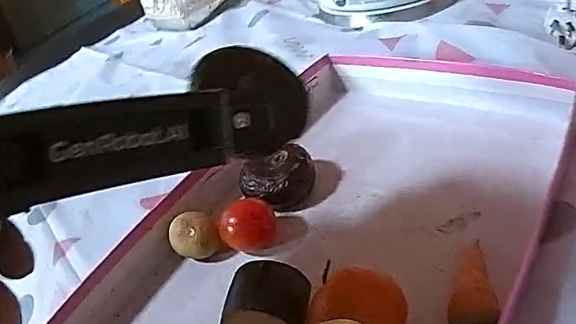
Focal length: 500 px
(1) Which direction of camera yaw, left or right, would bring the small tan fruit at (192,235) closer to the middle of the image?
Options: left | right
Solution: left
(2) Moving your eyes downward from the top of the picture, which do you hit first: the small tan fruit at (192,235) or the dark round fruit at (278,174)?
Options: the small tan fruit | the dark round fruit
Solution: the dark round fruit
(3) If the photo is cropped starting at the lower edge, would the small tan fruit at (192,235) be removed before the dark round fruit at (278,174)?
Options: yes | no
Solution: yes
